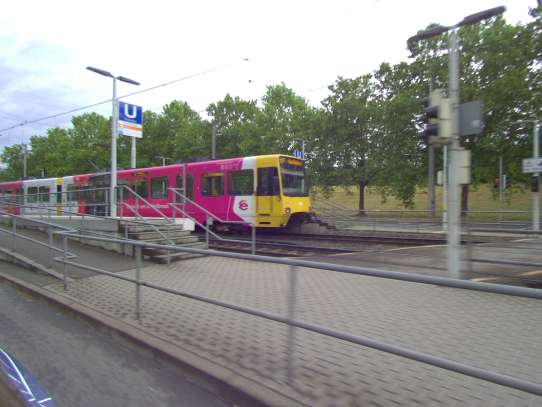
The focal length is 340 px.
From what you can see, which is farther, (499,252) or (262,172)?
(262,172)

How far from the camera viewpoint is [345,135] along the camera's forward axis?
3053 cm

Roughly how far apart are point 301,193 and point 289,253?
4818 millimetres

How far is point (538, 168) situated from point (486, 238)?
1794cm

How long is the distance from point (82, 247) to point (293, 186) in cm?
922

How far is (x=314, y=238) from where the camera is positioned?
13.5 meters

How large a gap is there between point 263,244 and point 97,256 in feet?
17.1

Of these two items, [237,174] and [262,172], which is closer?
[262,172]

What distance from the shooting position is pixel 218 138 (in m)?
45.5

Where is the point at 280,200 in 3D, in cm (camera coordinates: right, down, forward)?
(40, -10, 1386)

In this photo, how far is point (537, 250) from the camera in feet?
27.8

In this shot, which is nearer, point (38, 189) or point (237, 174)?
point (237, 174)

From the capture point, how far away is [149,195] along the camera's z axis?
61.3 ft

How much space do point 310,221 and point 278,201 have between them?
1.61m

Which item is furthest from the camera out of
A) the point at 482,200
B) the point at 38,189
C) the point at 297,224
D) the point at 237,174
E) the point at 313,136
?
the point at 482,200

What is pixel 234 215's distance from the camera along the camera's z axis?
49.8ft

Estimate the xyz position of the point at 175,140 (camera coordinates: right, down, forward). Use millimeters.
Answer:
(-12532, -8061, 45193)

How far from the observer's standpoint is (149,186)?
2258 centimetres

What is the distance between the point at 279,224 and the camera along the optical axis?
551 inches

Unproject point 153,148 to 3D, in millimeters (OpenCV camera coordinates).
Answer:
(-16768, -7717, 49336)

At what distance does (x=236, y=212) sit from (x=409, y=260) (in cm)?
885

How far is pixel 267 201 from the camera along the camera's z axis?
1423cm

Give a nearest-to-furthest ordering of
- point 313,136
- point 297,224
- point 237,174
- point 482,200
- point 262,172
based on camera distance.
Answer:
point 262,172 → point 297,224 → point 237,174 → point 313,136 → point 482,200
